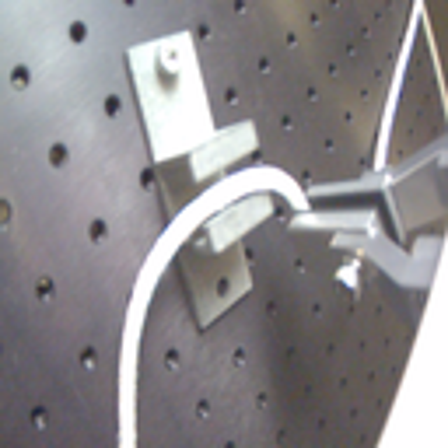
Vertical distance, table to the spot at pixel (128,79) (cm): 0.0
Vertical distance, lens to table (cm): 12.6
